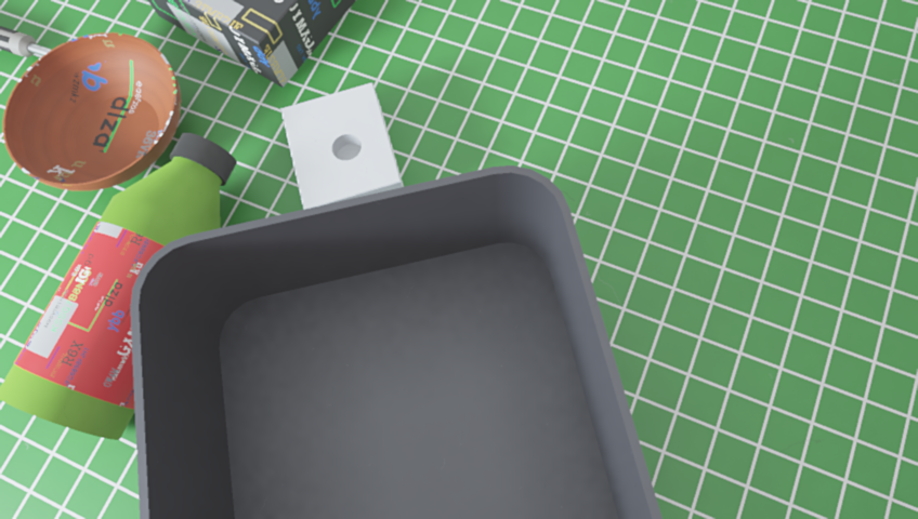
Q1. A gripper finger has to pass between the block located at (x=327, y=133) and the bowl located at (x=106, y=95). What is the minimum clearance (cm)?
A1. 5.6

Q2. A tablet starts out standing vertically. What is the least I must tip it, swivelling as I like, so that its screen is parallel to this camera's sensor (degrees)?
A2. 70

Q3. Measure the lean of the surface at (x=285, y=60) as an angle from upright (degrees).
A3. 0

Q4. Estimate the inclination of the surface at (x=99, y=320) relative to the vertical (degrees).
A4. 67

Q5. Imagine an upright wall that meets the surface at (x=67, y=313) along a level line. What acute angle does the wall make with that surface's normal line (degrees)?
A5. 7

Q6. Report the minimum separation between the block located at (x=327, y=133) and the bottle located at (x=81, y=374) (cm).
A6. 2.9

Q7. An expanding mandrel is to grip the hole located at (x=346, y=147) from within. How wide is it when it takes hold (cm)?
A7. 1.6

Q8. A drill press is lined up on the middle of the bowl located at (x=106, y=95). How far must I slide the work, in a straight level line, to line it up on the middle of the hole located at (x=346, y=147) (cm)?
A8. 14.3

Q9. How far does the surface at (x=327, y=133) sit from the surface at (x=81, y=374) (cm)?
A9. 16.1

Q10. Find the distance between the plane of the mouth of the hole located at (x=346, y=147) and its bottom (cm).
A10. 1.0

